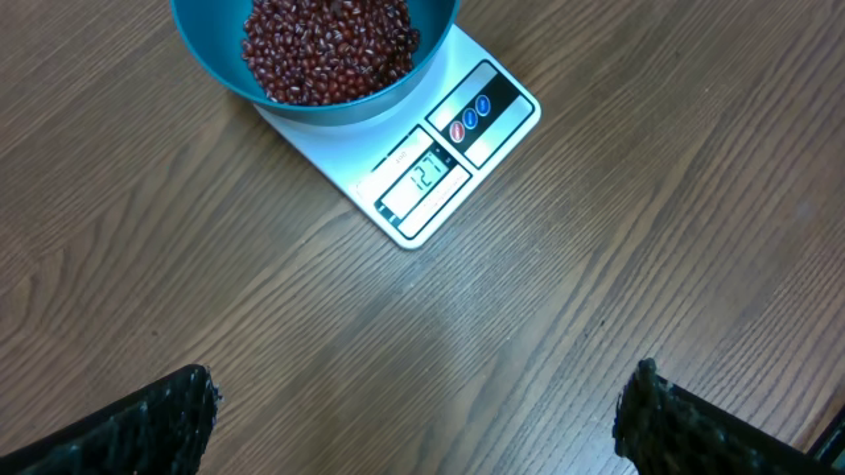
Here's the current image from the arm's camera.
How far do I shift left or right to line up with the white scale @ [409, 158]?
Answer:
1.1 cm left
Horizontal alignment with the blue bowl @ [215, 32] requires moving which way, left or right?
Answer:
left
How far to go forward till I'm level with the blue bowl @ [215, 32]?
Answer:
22.8 cm
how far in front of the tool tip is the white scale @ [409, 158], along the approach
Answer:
23.5 cm
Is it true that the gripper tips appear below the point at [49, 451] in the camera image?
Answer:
no
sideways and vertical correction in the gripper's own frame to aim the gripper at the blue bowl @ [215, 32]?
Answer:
13.2 cm left; 7.1 cm up
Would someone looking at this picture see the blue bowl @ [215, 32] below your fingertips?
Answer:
no
